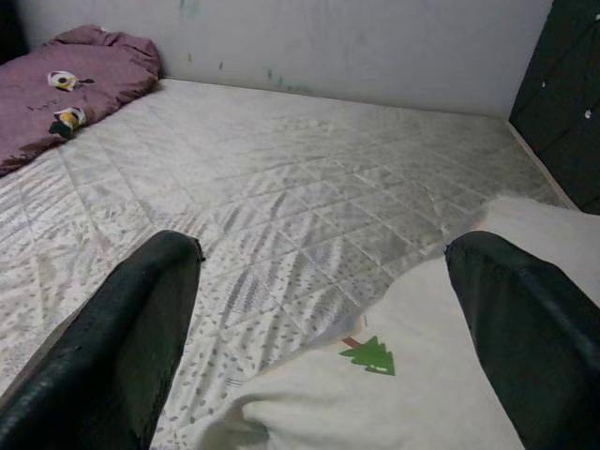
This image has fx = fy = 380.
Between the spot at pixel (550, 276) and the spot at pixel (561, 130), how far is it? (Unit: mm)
Approximately 1077 millimeters.
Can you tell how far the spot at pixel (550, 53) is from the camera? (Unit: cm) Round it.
I'd estimate 104 centimeters.
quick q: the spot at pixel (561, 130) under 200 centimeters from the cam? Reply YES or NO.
YES.
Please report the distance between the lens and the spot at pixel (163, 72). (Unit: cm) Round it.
It's roughly 145 centimeters from the lens.
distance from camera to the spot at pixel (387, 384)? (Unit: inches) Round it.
Its depth is about 12 inches.
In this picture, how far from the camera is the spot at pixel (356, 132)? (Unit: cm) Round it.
Somewhere near 111 centimeters.
